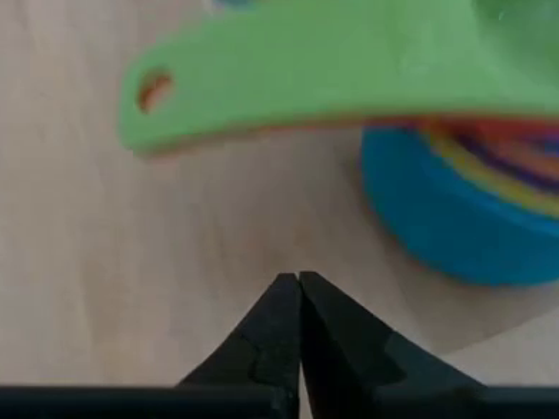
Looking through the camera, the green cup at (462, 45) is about 9 cm away.
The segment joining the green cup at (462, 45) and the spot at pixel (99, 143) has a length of 12 cm.
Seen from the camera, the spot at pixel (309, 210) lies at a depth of 15 cm.
